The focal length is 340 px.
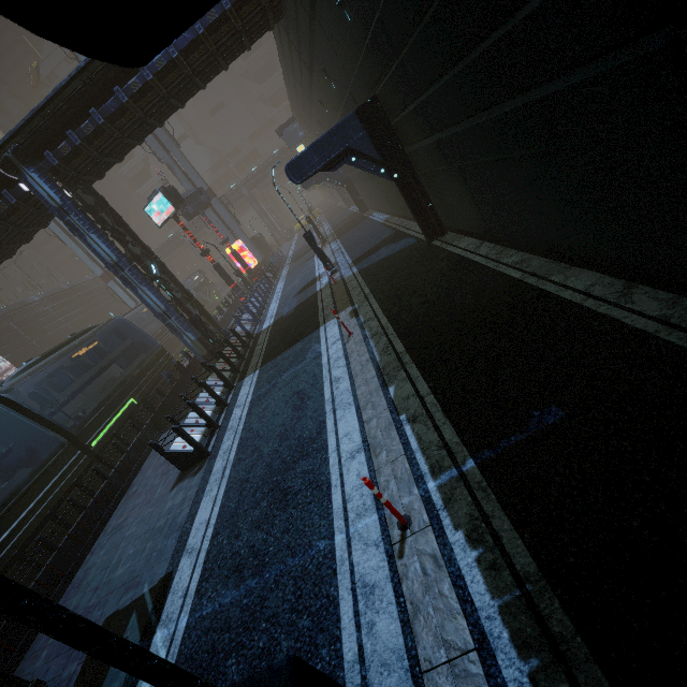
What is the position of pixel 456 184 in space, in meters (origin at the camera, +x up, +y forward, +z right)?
(4.47, 9.64, 3.18)

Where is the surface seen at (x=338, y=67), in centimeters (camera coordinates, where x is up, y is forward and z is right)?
(1059, 1316, -19)

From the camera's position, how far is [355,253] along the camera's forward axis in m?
18.6

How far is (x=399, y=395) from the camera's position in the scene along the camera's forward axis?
6.60 metres

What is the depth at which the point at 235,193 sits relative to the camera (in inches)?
2377

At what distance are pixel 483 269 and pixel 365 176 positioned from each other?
15.0 metres

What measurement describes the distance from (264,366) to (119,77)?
12.8 metres

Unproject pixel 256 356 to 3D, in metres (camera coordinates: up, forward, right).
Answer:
(-0.57, 14.51, -3.69)

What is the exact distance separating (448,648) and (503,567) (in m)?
0.90

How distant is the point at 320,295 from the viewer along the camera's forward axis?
16.1 m

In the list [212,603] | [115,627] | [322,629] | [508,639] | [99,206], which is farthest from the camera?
[99,206]

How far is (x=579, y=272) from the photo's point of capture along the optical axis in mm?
6285

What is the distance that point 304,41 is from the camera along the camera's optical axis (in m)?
14.6

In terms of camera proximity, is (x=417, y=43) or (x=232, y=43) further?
(x=232, y=43)

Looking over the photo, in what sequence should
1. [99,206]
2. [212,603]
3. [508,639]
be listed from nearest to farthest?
[508,639] → [212,603] → [99,206]

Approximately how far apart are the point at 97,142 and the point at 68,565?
51.3ft

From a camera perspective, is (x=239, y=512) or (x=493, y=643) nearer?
(x=493, y=643)

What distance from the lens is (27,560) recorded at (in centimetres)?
813

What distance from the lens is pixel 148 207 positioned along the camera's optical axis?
901 inches

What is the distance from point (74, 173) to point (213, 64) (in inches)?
300

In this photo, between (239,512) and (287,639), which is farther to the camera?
(239,512)

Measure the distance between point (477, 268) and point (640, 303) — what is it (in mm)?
4165

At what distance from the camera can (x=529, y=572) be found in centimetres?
326
